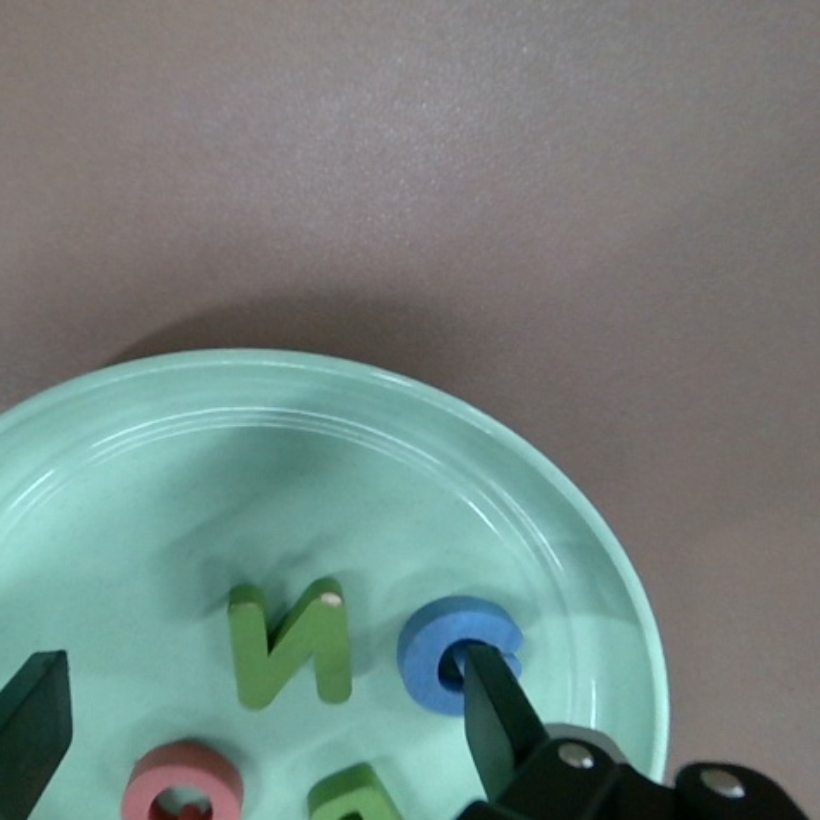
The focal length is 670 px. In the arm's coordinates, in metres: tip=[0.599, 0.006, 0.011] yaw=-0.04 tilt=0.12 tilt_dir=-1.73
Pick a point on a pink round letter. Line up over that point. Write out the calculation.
Pink round letter: pixel (182, 789)
Going straight down, the gripper lands at: (269, 643)
Offset right in the picture ≈ -0.026 m
Offset up in the picture ≈ -0.049 m
Picture right, in the arm's axes = (cos(yaw), sin(yaw)) = (cos(-0.04), sin(-0.04)) = (0.999, -0.040)
Picture up, in the arm's axes = (-sin(yaw), cos(yaw)) = (0.040, 0.999)
Move = offset right · picture right + offset up · picture up = -0.026 · (0.999, -0.040) + (-0.049) · (0.040, 0.999) = (-0.028, -0.048) m
Target = tip + move = (0.599, 0.006) + (-0.028, -0.048) = (0.571, -0.042) m
Distance to move = √((-0.028)² + (-0.048)²) = 0.056 m
Lined up to begin with (within 0.02 m)? 0.056 ≥ 0.02, so no
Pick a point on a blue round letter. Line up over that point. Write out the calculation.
Blue round letter: pixel (446, 648)
Going straight down, the gripper lands at: (269, 643)
Offset right in the picture ≈ 0.045 m
Offset up in the picture ≈ -0.002 m
Picture right, in the arm's axes = (cos(yaw), sin(yaw)) = (cos(-0.04), sin(-0.04)) = (0.999, -0.040)
Picture up, in the arm's axes = (-sin(yaw), cos(yaw)) = (0.040, 0.999)
Move = offset right · picture right + offset up · picture up = 0.045 · (0.999, -0.040) + (-0.002) · (0.040, 0.999) = (0.045, -0.004) m
Target = tip + move = (0.599, 0.006) + (0.045, -0.004) = (0.644, 0.002) m
Distance to move = √(0.045² + (-0.004)²) = 0.045 m
Lined up to begin with (within 0.02 m)? 0.045 ≥ 0.02, so no
